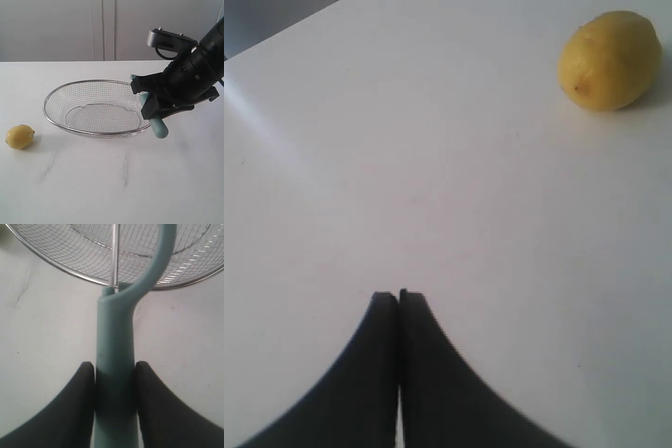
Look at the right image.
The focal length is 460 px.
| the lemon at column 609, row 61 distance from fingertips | 223 mm. |
